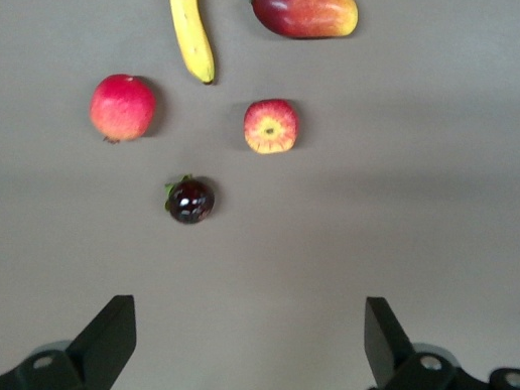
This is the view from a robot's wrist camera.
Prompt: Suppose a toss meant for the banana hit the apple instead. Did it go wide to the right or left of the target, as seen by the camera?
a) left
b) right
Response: b

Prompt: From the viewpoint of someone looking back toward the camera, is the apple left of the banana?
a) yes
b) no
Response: a

